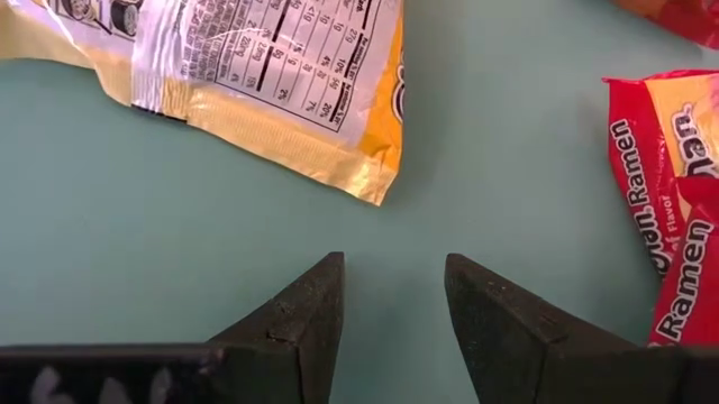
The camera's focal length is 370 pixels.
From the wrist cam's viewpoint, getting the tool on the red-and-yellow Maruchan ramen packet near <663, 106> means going up.
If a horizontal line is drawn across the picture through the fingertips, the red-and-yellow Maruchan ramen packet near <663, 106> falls above it.
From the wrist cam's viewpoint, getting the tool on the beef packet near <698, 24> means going up.
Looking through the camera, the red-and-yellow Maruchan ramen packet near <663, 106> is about 5.7 inches away.
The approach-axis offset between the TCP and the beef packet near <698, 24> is 5.7 inches.
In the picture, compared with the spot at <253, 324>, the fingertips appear higher.
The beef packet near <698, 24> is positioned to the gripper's right.
